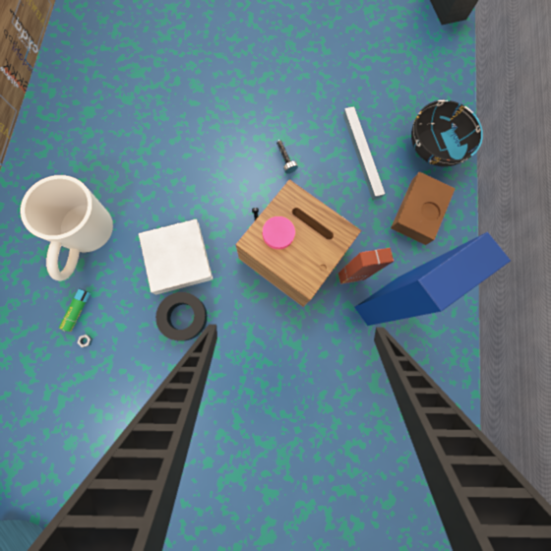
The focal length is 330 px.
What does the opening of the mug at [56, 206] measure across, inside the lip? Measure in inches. 3
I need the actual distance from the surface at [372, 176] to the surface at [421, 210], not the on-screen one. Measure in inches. 3
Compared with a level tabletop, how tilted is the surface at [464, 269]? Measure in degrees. 0
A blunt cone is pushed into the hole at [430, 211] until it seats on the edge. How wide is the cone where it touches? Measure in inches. 1
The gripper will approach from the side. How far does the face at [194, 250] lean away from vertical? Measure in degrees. 90
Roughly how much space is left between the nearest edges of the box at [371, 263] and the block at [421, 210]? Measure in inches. 3
